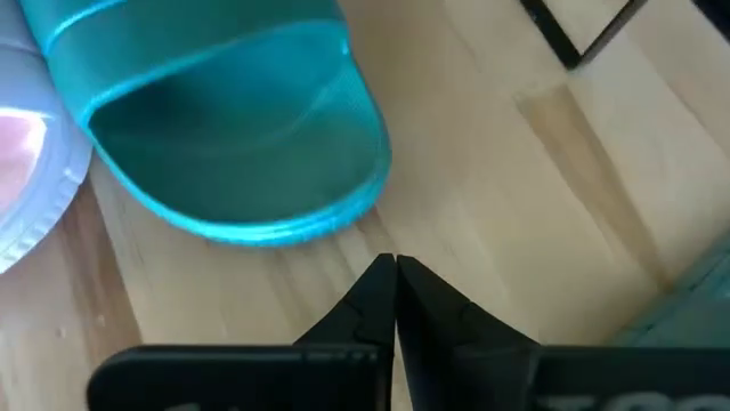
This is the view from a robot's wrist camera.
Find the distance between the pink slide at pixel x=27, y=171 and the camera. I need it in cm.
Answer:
Roughly 12.4 cm from the viewpoint.
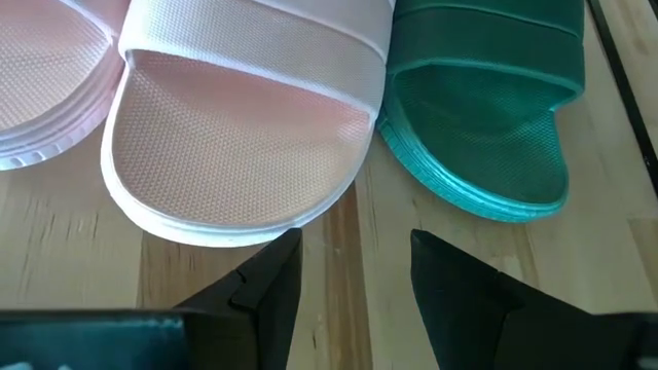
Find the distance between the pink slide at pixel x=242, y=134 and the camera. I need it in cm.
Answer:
Roughly 12.4 cm from the viewpoint.
